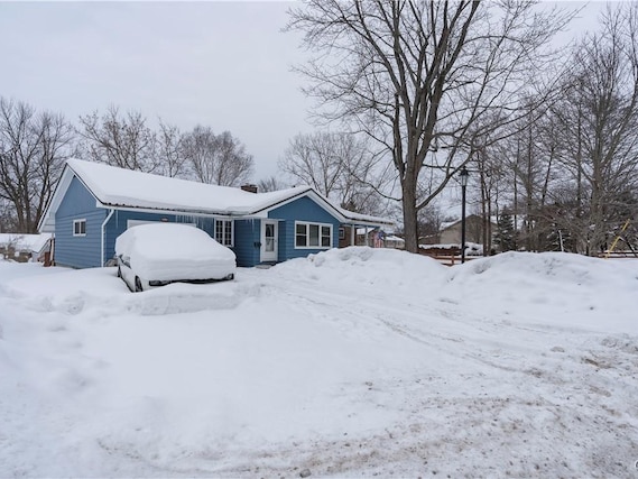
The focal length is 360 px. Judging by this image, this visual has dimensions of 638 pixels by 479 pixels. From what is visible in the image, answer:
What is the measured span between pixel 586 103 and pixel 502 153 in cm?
323

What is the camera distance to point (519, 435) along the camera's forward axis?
9.72ft

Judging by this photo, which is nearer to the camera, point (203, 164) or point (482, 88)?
point (482, 88)

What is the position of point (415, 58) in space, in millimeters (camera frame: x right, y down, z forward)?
(3915, -7309, 14469)

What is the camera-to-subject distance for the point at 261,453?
2.69 meters

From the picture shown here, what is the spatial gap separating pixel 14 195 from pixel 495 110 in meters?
39.0

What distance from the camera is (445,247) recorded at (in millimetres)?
45411

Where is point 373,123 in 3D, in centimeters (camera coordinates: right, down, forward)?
(245, -513, 1587)

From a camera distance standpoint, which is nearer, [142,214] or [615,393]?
[615,393]

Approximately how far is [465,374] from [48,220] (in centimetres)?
2246

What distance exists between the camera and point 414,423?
10.3 ft

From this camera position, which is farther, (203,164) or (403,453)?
(203,164)

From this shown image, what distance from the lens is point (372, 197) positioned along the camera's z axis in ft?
120

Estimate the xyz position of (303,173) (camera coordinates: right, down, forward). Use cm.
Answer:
(-161, -694, 3754)

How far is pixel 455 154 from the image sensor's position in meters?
14.6

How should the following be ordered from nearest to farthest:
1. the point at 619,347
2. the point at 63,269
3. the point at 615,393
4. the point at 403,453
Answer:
1. the point at 403,453
2. the point at 615,393
3. the point at 619,347
4. the point at 63,269

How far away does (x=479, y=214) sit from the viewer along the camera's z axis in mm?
41553

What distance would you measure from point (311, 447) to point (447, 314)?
5.12 m

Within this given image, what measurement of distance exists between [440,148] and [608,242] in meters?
12.7

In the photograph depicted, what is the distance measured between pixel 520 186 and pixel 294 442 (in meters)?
17.4

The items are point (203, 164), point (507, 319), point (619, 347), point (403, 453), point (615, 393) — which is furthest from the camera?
point (203, 164)

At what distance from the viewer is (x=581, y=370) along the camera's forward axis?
4334 mm

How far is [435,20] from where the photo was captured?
45.6ft
